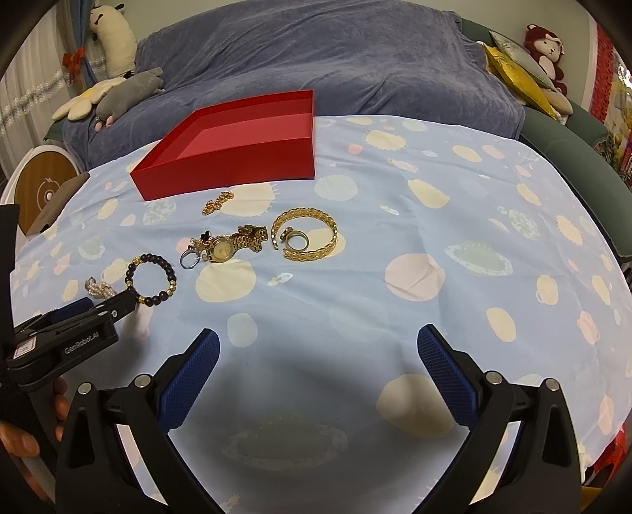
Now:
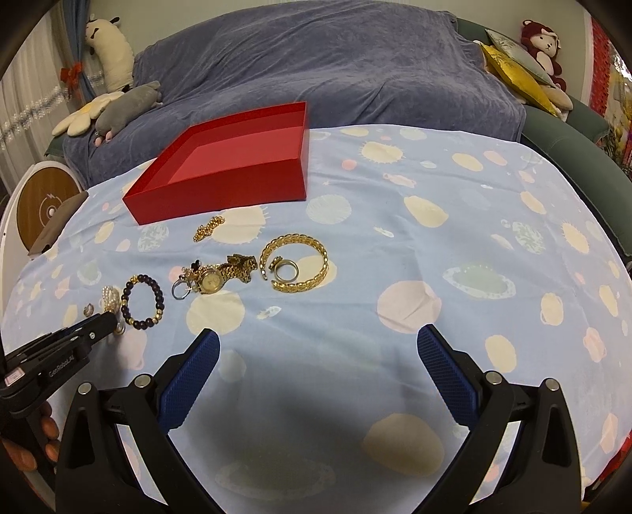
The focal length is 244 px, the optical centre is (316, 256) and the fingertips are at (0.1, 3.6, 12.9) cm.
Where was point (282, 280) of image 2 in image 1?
[293, 249]
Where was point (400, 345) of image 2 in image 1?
[407, 311]
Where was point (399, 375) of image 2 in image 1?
[408, 338]
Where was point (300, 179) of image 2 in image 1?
[308, 158]
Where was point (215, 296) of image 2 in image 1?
[225, 265]
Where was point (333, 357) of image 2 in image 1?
[344, 321]
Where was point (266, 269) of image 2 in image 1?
[277, 239]
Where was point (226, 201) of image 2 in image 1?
[235, 178]
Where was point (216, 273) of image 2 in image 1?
[228, 241]
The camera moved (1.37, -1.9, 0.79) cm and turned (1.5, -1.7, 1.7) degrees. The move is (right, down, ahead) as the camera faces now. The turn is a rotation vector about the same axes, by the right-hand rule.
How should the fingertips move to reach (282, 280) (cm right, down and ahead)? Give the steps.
In image 1: (293, 249)
Lens distortion: small
With the camera's turn undone = (293, 249) rotated by (-1.5, 1.7, -1.7) degrees = (300, 256)
Disparity in y = 256 - 280 = -24 px
Pixels from centre = 256 - 256 = 0 px
Depth = (focal length · move down - pixels from centre · move ahead) / disparity = (244 · (-1.9) - 0 · 0.79) / (-24) = (-463.6 - 0) / (-24) = -463.6 / (-24) = 19.3 cm
Right of the camera = (x - centre x) · depth / focal length = (282 - 316) · 19.3 / 244 = -2.7 cm
Down from the camera = (y - centre y) · depth / focal length = (280 - 256) · 19.3 / 244 = 1.9 cm
Offset = (right, down, depth) - fingertips = (-2.7, 1.9, 19.3) - (0.1, 3.6, 12.9) = (-2.8, -1.7, 6.4) cm
Would closing now pinch that exact spot? no
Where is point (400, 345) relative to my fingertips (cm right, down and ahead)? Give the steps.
In image 1: (407, 311)
Lens distortion: too large to triangulate
Depth by eye ≈ 14.9 cm
Right of the camera ≈ 5.7 cm
Down from the camera ≈ 6.0 cm
Offset = (right, down, depth) - fingertips = (5.7, 6.0, 14.9) - (0.1, 3.6, 12.9) = (5.6, 2.4, 2.0) cm
Would closing now pinch that exact spot? no
